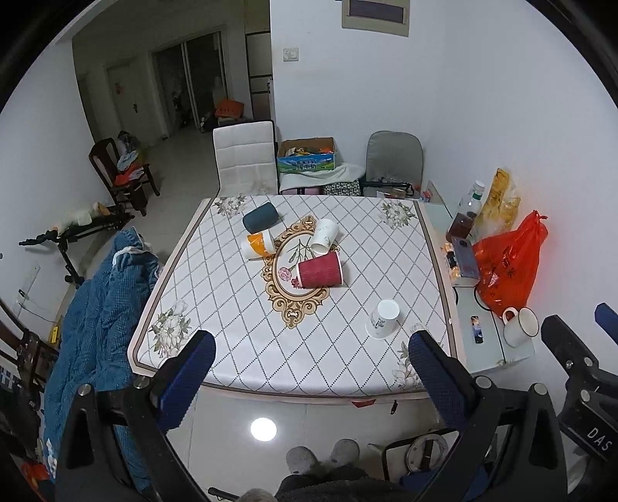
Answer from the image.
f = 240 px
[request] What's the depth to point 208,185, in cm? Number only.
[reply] 232.4
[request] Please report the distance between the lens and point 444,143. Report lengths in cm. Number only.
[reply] 105.3
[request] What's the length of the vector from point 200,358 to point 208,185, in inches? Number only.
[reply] 103.3
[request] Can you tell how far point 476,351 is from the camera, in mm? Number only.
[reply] 479
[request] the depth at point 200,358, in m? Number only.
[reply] 0.091
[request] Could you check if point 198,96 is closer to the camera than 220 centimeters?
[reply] no
